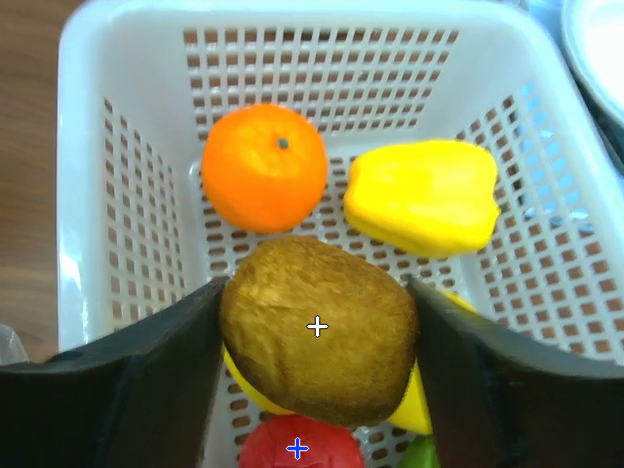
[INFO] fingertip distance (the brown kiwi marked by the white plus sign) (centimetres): 4.3
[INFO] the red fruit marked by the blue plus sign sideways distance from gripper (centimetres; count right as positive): -0.9
